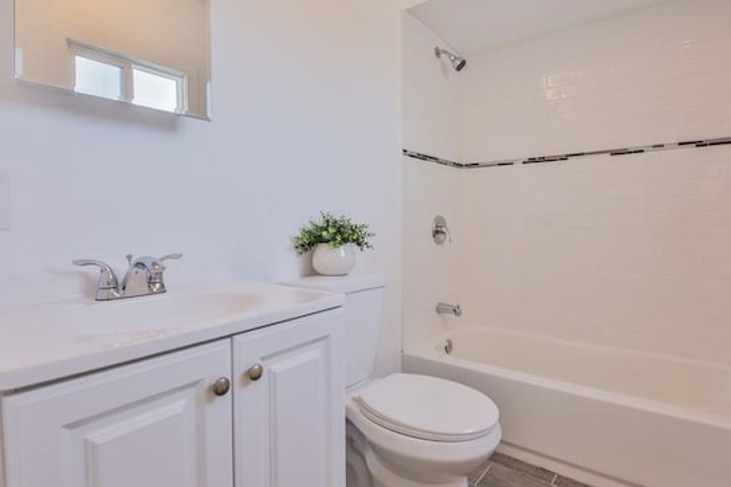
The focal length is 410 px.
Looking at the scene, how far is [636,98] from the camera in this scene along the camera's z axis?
7.12ft

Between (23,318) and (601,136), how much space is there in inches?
102

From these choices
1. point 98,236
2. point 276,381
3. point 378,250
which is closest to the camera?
point 276,381

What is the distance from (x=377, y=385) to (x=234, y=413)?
76 centimetres

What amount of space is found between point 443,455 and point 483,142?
2.03 meters

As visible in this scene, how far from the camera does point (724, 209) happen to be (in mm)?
1978

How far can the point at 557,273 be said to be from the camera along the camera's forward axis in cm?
243

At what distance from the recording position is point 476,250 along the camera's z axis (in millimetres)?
2722

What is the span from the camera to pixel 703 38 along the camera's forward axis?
2.01m

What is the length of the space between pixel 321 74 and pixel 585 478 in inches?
78.3

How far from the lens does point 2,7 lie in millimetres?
904

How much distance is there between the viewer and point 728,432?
4.59 feet

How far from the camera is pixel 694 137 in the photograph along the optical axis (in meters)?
2.04

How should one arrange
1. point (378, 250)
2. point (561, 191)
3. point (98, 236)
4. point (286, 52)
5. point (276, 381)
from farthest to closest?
point (561, 191), point (378, 250), point (286, 52), point (98, 236), point (276, 381)

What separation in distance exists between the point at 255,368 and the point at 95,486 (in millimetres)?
306

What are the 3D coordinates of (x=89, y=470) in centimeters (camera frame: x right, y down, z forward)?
(-42, 34, 61)

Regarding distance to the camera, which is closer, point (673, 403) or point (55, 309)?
point (55, 309)

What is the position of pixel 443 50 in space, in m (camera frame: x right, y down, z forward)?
(0.47, -1.16, 2.42)

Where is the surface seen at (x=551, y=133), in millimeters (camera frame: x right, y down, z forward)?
(1110, -657, 2422)

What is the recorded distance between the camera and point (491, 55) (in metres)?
2.61

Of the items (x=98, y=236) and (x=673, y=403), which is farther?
(x=673, y=403)

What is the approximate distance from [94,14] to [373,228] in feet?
4.22

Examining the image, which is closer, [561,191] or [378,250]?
[378,250]
